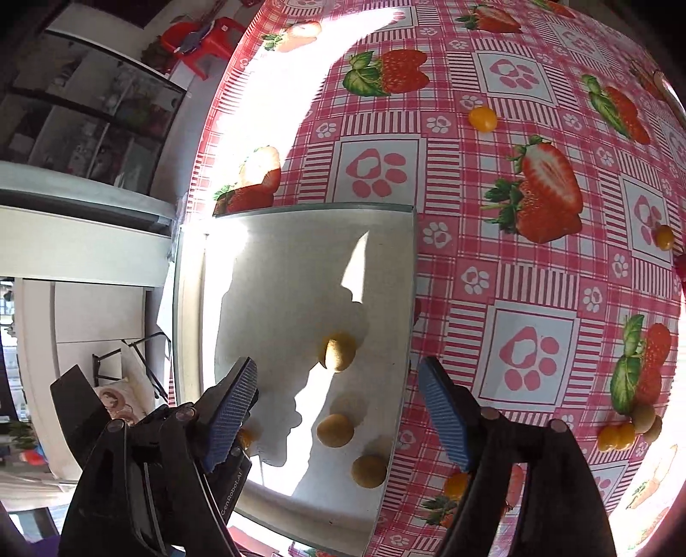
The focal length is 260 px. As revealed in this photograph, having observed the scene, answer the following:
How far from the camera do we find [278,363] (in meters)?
0.202

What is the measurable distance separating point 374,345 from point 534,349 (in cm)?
11.2

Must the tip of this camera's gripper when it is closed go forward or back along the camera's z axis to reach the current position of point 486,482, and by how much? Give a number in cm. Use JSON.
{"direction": "back", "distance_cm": 8.5}

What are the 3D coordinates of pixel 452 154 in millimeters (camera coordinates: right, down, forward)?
(84, -101, 160)

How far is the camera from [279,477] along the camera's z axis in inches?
7.93

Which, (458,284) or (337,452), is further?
(337,452)

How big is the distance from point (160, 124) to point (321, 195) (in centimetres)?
179.2

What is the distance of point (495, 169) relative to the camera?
0.148 metres

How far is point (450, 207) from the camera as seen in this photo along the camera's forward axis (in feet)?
0.530

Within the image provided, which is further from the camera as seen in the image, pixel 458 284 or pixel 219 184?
pixel 219 184

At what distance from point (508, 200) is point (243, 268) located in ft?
0.710

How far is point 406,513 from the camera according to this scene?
0.160 metres

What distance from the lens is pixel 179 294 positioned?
21.5 cm

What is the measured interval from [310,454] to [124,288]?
1.364 meters

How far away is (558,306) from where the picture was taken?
0.425 feet

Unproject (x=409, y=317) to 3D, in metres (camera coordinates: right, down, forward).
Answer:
(0.039, 0.014, 0.139)

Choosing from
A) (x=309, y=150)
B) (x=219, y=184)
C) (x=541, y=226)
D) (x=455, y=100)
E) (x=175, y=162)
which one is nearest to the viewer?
(x=541, y=226)

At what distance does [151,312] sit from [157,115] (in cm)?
126.1

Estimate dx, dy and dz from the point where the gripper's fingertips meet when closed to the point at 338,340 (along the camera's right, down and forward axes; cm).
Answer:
(0.0, -0.6, 3.5)

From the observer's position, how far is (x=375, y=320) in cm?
17.5

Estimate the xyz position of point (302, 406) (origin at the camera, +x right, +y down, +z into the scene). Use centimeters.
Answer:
(-2.7, 9.0, 19.3)

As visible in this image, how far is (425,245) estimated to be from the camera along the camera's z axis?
0.168 meters

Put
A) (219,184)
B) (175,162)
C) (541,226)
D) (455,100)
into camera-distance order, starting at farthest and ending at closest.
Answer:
(175,162) > (219,184) > (455,100) > (541,226)

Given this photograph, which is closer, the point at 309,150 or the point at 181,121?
the point at 309,150

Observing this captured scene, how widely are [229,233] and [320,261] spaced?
9.9 centimetres

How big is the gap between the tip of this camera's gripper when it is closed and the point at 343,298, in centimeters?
6.4

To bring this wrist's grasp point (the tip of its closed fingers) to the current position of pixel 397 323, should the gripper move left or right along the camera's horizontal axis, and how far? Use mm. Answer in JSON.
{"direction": "right", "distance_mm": 39}
